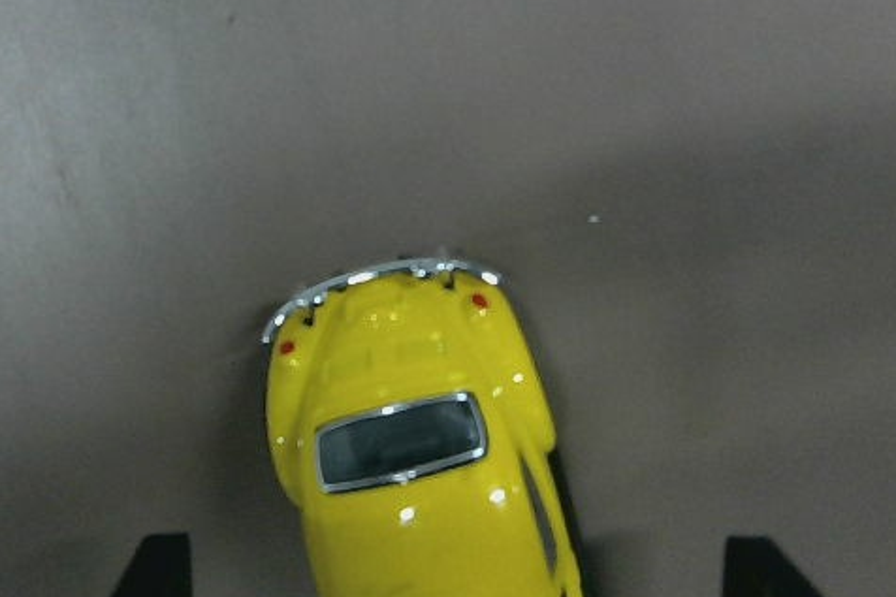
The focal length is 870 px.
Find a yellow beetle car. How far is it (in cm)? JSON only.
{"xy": [411, 434], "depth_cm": 13.2}
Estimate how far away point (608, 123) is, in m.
0.154
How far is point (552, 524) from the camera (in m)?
0.136
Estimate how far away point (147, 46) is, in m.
0.159
